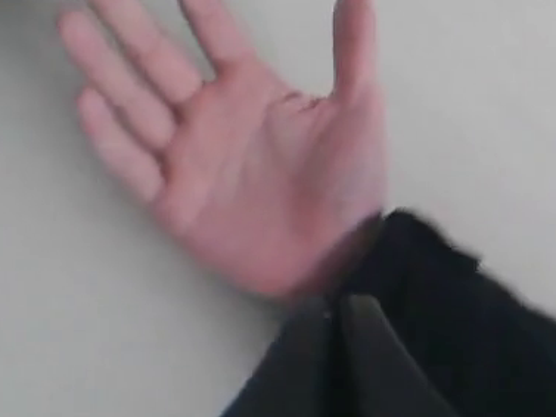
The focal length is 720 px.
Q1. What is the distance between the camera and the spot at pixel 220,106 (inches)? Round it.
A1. 12 inches.

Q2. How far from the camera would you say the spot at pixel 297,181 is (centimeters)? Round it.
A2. 31 centimeters.

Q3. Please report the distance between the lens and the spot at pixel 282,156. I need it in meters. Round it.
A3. 0.31 meters.

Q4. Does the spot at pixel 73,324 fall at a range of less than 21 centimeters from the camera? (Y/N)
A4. N.

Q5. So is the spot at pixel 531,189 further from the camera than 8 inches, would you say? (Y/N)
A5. Y.

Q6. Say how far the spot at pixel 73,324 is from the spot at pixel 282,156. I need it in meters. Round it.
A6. 0.13 meters.

